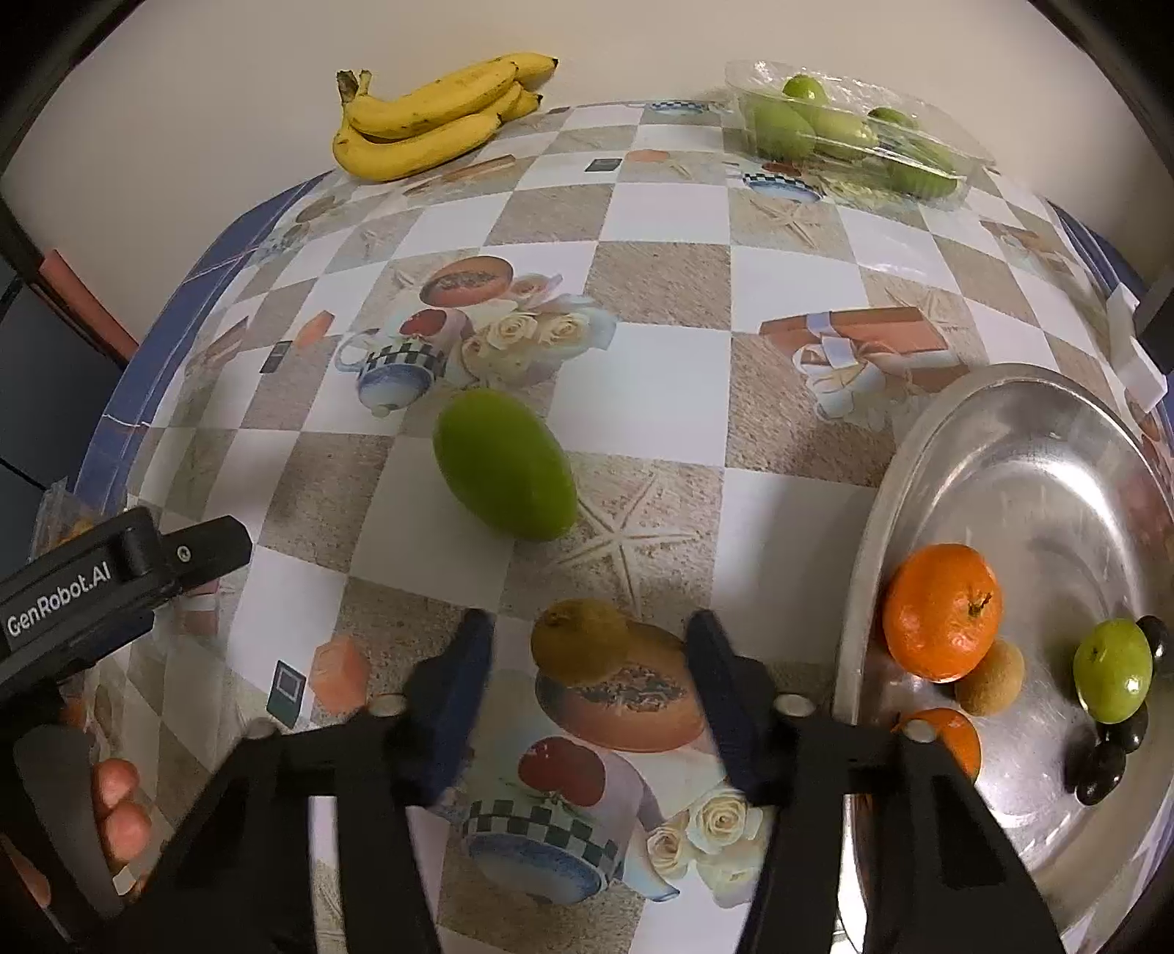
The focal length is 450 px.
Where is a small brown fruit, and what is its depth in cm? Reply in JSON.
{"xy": [580, 637], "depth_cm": 11.5}
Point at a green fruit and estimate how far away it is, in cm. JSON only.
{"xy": [499, 459], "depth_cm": 12.8}
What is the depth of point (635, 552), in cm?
14.2
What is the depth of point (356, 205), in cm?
29.3
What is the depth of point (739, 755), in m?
0.071
